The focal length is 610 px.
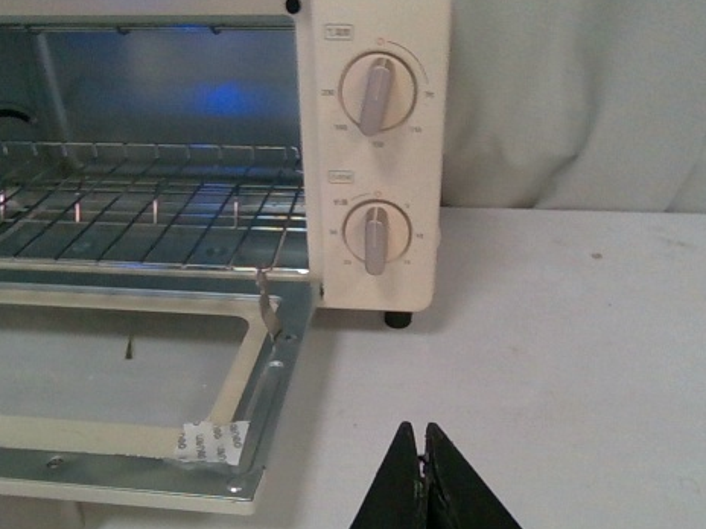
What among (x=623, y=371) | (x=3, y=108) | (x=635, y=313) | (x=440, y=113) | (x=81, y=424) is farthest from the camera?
(x=3, y=108)

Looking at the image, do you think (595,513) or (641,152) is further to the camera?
(641,152)

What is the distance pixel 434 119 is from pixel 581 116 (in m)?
0.260

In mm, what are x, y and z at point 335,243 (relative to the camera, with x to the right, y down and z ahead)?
(-10, -11, 338)

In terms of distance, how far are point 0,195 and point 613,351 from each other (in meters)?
0.445

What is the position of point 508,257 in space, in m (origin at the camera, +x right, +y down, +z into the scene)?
(0.122, -0.005, 0.477)

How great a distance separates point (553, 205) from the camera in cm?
56.0

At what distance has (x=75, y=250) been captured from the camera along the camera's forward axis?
422 millimetres

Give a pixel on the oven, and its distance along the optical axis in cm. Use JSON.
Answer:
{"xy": [391, 22], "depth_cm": 28.1}

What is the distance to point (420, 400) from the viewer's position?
1.097ft

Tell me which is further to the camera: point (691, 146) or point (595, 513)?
point (691, 146)

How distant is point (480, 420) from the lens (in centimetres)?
32.1

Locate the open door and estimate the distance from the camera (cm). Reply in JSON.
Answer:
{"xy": [50, 388], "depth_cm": 33.9}

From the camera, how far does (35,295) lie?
36.1 cm

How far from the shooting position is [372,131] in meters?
0.301

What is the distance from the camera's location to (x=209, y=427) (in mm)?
253

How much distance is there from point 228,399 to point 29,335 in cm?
18.9

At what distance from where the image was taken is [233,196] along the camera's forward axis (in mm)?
451

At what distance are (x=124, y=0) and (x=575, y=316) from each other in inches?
12.79
